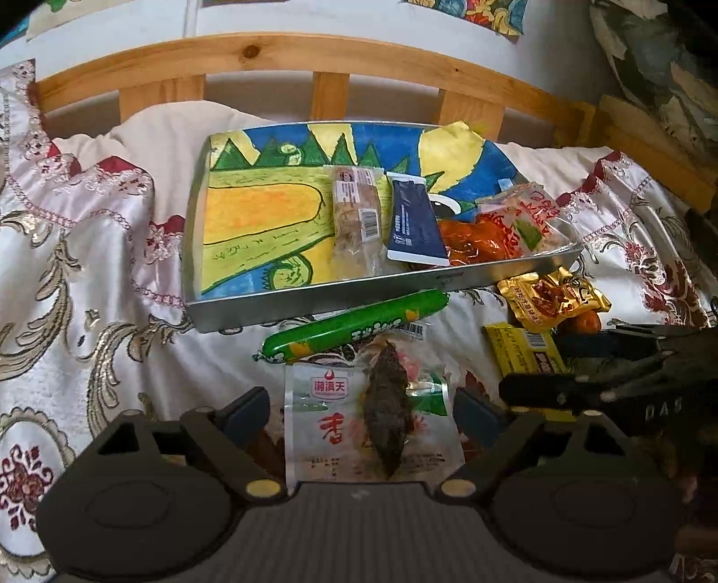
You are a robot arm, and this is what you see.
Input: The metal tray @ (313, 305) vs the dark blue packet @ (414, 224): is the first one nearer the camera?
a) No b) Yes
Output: b
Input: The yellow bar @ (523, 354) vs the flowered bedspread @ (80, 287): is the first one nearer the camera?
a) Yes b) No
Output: b
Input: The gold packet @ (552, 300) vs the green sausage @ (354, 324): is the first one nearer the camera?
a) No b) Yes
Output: a
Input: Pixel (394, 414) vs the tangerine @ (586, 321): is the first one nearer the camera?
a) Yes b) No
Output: a
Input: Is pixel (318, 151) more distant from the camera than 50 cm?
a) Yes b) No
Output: b
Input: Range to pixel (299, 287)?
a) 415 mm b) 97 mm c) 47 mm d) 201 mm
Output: d
